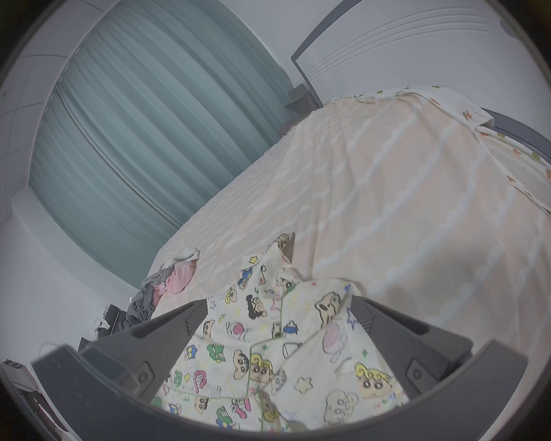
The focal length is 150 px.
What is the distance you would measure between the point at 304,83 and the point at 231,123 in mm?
674

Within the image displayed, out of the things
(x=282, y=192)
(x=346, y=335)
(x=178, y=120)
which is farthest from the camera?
(x=178, y=120)

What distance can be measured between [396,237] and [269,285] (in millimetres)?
208

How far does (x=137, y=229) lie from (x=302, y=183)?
6.249 ft

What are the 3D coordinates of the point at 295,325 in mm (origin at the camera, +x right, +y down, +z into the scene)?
(26, 137, 176)

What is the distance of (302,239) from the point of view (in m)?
0.283

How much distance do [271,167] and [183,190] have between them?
41.50 inches

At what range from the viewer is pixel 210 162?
1270 millimetres

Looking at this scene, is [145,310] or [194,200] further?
[194,200]

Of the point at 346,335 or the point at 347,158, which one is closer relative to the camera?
the point at 346,335

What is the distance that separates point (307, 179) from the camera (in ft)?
1.332

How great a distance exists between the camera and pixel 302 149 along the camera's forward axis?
1.636 ft

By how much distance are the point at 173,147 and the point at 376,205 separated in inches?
59.39

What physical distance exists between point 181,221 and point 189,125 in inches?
37.17

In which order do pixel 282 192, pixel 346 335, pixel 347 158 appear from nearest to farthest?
pixel 346 335, pixel 347 158, pixel 282 192

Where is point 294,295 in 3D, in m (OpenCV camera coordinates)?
(0.027, 0.104, 0.202)

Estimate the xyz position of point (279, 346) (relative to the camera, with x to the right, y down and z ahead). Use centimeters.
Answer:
(0.5, 16.1, 16.3)

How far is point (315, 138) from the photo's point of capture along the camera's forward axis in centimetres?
45.0

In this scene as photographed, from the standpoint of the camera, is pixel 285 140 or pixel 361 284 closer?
pixel 361 284

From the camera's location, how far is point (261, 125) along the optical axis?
125.3 centimetres

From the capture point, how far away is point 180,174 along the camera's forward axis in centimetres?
125.1

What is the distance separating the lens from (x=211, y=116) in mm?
1074

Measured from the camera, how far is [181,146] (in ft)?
3.719
